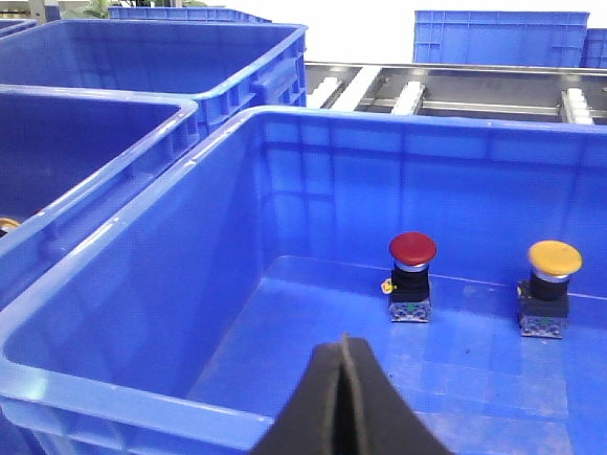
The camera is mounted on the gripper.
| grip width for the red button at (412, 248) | 36 mm |
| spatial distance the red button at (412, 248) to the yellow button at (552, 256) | 103 mm |
